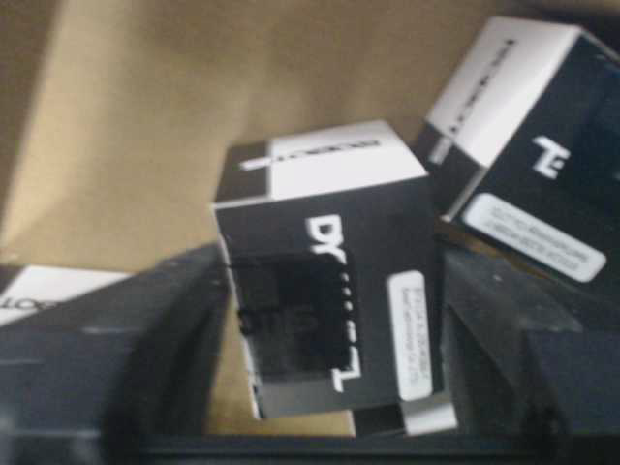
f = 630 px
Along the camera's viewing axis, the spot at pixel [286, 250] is 14 cm out.
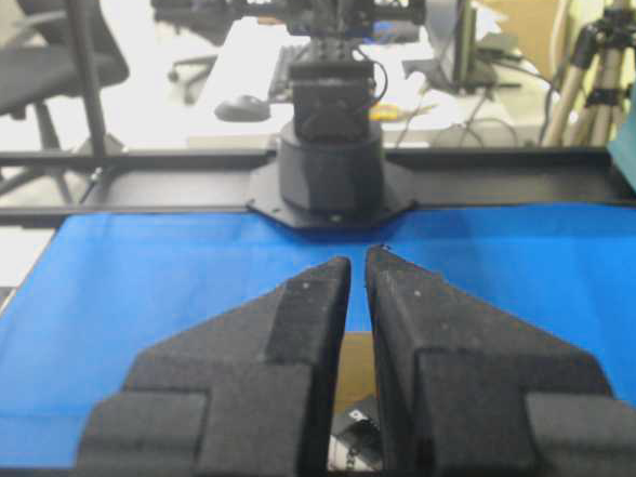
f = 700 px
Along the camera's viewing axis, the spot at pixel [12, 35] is 262 cm out.
